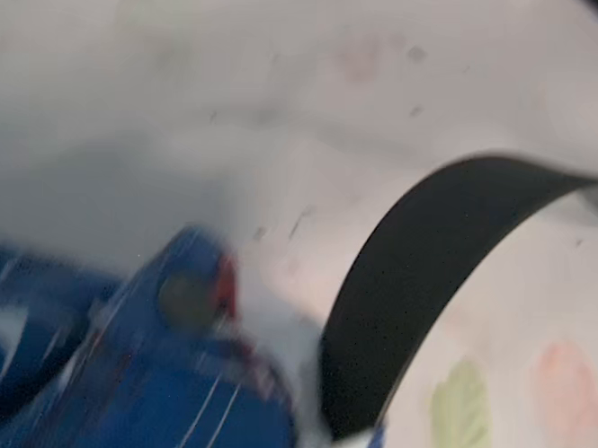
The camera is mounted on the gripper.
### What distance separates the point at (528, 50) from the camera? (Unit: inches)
Depth: 12.7 inches.

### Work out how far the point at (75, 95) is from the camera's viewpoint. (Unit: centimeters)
Around 23.9 centimeters.

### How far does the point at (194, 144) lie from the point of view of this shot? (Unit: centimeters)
Roughly 25.1 centimeters.

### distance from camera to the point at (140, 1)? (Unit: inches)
10.1 inches.

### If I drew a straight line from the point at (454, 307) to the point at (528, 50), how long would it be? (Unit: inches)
It's about 5.5 inches.

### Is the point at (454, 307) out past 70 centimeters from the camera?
Nope

